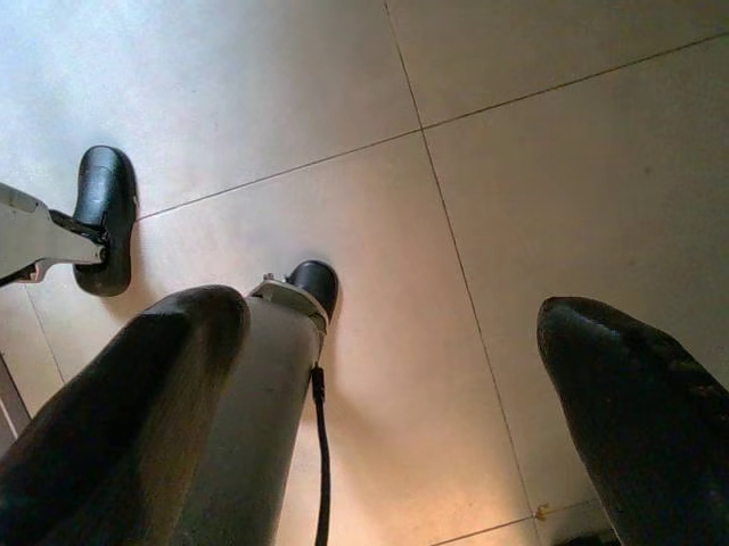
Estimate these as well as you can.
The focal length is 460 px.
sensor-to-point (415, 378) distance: 62.6 centimeters
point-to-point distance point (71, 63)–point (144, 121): 11.1 centimeters
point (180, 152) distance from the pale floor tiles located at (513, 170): 42.4 centimeters
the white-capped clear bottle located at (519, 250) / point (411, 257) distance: white-capped clear bottle not visible
